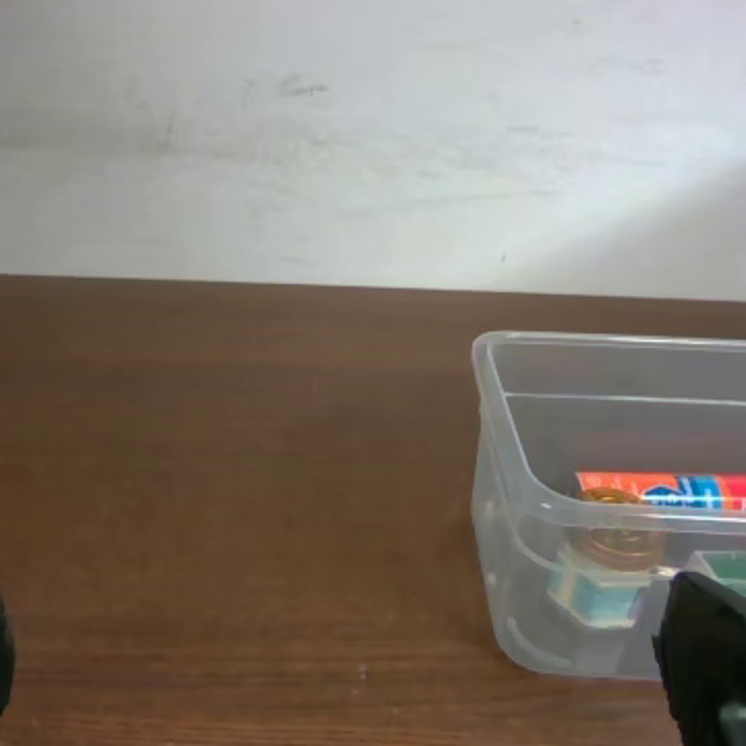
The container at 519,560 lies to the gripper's right.
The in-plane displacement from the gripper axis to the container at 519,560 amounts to 6.7 cm right and 10.0 cm down.
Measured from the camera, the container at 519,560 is 25.0 cm away.
